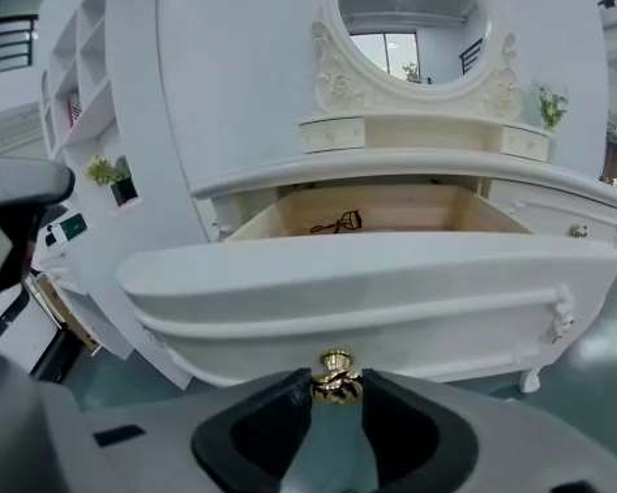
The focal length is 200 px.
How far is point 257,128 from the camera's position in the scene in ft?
2.251

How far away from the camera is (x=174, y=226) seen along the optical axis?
31.65 inches

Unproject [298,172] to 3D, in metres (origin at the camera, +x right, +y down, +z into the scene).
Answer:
(-0.015, -0.099, 0.260)

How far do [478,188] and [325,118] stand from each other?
39.6 centimetres

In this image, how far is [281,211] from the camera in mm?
322

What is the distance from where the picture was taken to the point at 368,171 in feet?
0.802

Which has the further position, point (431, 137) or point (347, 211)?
point (431, 137)

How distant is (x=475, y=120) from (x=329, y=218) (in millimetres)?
479

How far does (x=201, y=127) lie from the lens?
730 millimetres

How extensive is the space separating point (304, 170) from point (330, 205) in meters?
0.114

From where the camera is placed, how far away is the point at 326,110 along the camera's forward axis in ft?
1.846

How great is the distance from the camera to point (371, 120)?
1.510 feet

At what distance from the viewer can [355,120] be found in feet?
1.514

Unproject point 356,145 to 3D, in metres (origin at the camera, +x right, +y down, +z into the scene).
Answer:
(0.122, -0.273, 0.492)

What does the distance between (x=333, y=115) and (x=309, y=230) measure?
0.318 m

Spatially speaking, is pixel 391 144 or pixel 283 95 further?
pixel 283 95

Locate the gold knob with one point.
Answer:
(334, 374)

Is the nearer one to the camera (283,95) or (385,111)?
(385,111)
